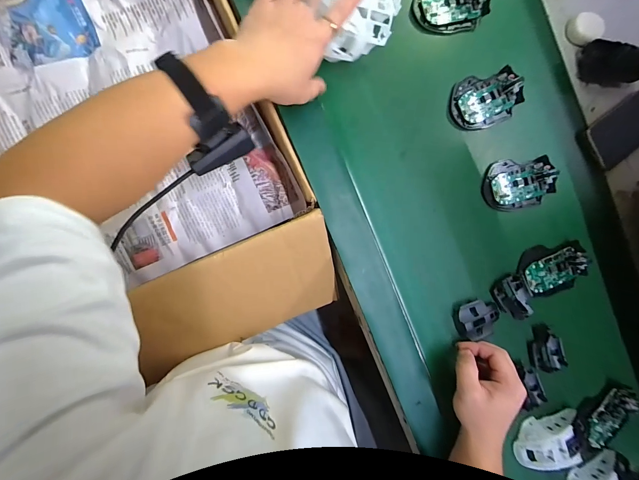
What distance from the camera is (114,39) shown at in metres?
0.378

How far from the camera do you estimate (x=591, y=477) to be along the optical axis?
431mm

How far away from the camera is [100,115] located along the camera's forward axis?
0.783 feet

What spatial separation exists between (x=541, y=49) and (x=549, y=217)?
0.258 m

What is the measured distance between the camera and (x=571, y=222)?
0.461m

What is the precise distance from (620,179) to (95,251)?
720mm

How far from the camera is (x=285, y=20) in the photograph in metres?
0.302

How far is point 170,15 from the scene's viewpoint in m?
0.392

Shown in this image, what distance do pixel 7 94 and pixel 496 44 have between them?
65.0 centimetres

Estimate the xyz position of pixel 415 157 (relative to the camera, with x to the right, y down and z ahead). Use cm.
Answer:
(13.3, -11.3, 42.4)

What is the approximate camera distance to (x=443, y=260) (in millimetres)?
433

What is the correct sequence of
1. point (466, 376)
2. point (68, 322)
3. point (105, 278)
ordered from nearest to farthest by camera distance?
point (68, 322)
point (105, 278)
point (466, 376)

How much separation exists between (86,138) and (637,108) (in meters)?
0.739

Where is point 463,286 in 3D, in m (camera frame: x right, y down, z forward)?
(0.203, 0.067, 0.428)

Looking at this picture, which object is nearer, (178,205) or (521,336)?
(178,205)

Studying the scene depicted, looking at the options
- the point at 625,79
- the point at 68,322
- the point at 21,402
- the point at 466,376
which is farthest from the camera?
the point at 625,79

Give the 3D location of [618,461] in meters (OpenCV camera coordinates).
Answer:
(0.436, 0.323, 0.440)

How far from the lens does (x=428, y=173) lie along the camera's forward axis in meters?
0.426

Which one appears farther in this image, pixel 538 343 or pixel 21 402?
pixel 538 343

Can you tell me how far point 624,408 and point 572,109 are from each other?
451 mm

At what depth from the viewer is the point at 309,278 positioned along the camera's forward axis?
1.346 ft

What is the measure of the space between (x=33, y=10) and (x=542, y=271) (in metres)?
0.731

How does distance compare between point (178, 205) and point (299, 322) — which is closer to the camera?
point (178, 205)
